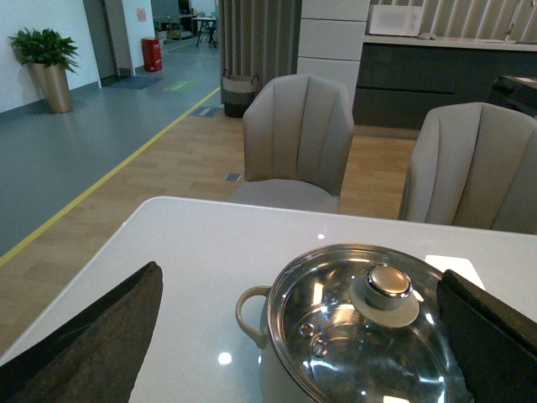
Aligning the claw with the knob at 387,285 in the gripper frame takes 11 cm right and 16 cm down.
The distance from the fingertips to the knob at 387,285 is 25 cm.
